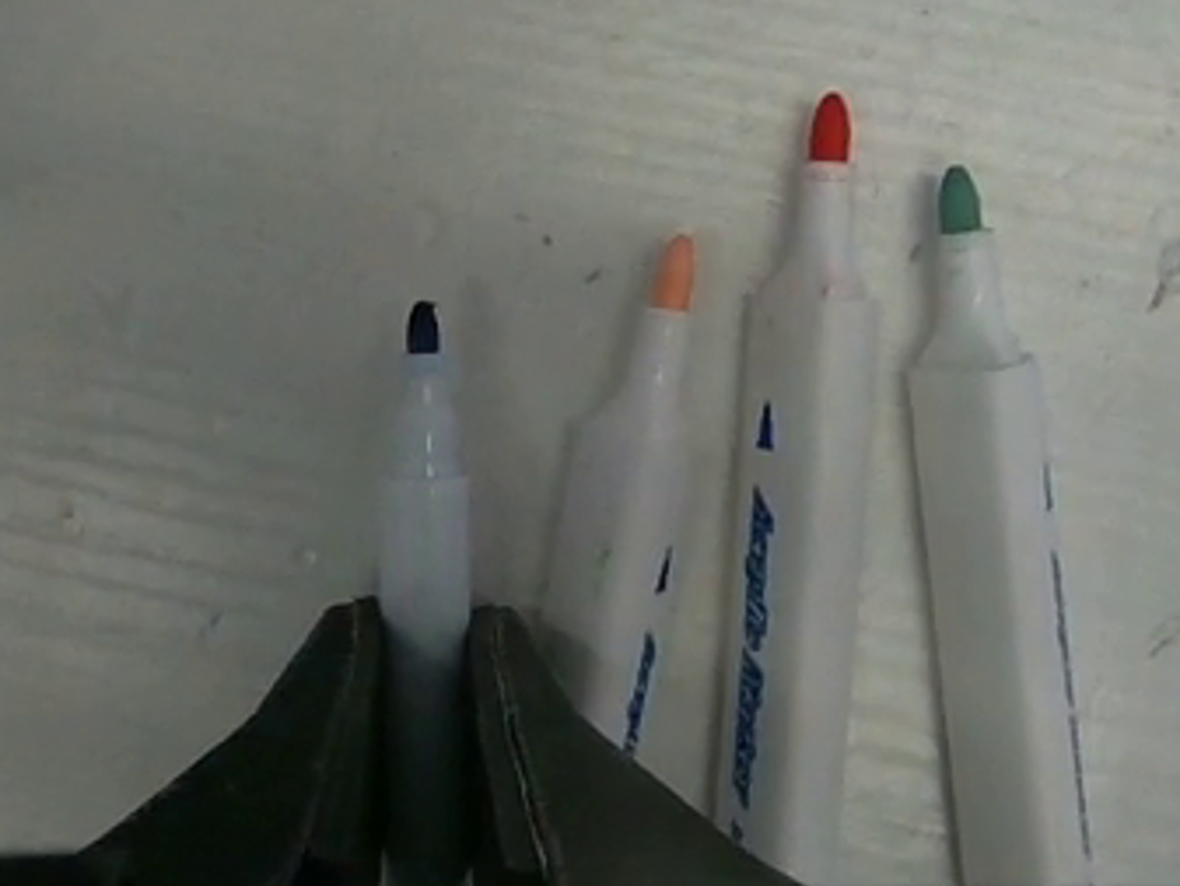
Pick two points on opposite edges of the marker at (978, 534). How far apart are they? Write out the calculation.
True span ≈ 1.3 cm
Edge pixels: (927, 540), (1055, 526)
Apparent span = sqrt((1055 - 927)^2 + (540 - 526)^2) = 129 px
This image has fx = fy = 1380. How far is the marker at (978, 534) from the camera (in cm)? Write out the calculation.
Distance = focal length * true span / apparent span = 1380 * 1.3 / 129 = 13.9 cm
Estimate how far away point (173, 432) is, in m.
0.153
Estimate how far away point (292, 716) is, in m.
0.111
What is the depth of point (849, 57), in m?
0.141
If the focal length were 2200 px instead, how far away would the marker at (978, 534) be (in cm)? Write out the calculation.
Distance = focal length * true span / apparent span = 2200 * 1.3 / 129 = 22.2 cm
